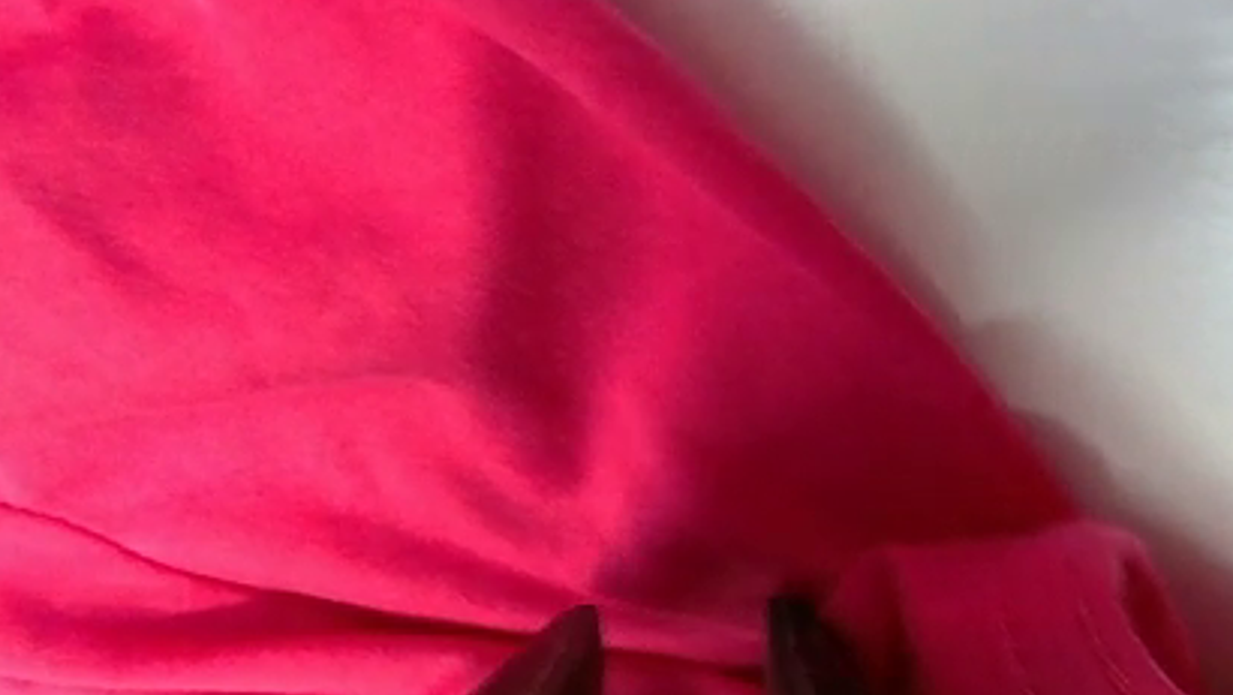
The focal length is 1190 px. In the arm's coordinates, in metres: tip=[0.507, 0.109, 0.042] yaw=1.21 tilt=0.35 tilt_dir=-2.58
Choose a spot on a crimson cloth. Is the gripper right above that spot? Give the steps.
Crimson cloth: pixel (275, 302)
Spot straight below the gripper: (683, 622)
Offset right in the image ~ -0.040 m
Offset up in the image ~ 0.045 m
Image right, in the arm's axes = (cos(yaw), sin(yaw)) = (cos(1.21), sin(1.21)) = (0.353, 0.936)
Image up, in the arm's axes = (-sin(yaw), cos(yaw)) = (-0.936, 0.353)
Move = offset right * image right + offset up * image up = -0.040 * (0.353, 0.936) + 0.045 * (-0.936, 0.353) = (-0.056, -0.022) m
Goal = tip + move = (0.507, 0.109) + (-0.056, -0.022) = (0.451, 0.087) m
Length of the move = sqrt((-0.056)**2 + (-0.022)**2) = 0.060 m
Lined up (within 0.02 m)? 0.060 >= 0.02, so no
